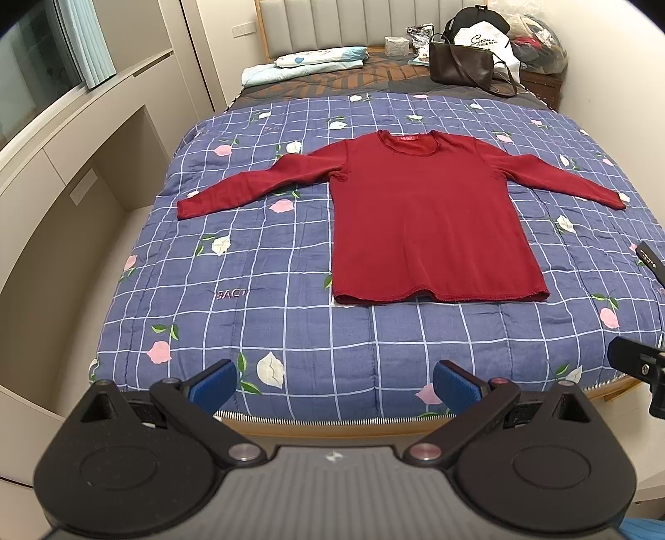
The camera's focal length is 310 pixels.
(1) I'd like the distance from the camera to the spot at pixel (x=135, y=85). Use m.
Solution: 1.017 meters.
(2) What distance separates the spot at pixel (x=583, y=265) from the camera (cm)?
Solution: 47.9 centimeters.
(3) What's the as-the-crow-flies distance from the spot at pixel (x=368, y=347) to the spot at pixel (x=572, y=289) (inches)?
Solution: 15.9 inches.
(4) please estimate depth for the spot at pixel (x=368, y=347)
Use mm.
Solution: 447 millimeters.
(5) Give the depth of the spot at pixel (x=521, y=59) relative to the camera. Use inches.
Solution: 52.2 inches.
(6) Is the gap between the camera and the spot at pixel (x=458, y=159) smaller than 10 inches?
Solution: No.
